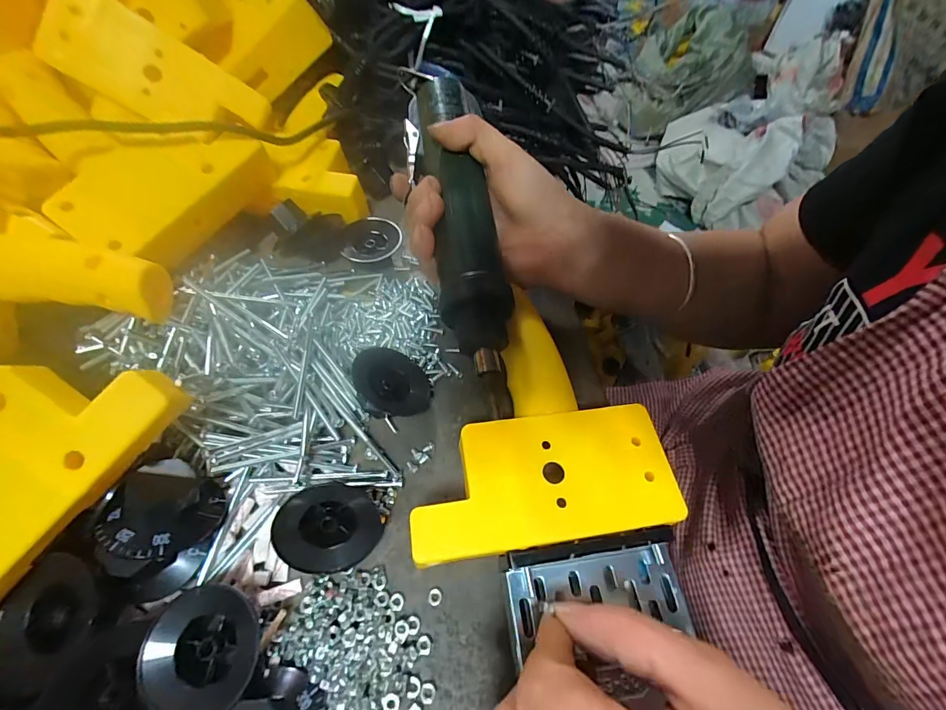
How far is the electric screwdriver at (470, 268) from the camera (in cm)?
24.9
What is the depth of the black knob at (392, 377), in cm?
24.6
